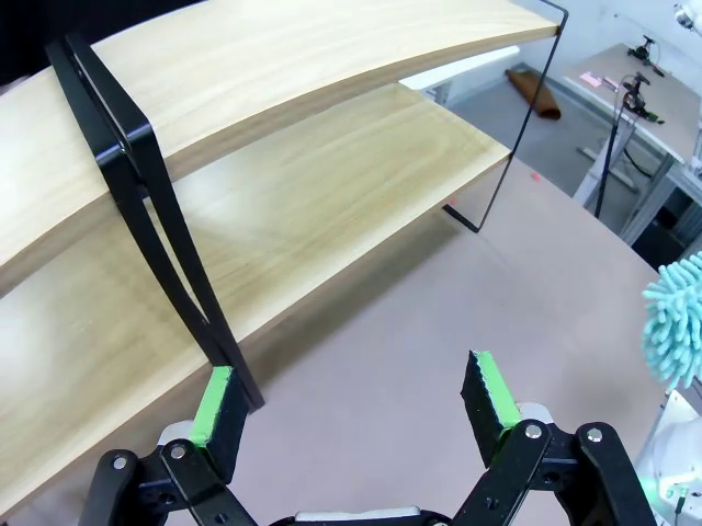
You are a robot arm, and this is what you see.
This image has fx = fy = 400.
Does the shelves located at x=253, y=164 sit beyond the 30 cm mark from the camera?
Yep

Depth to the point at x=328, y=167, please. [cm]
41.4

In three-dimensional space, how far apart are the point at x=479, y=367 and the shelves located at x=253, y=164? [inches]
13.9

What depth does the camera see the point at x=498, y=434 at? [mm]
101

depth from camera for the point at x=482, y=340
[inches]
19.2

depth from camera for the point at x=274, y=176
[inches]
15.8

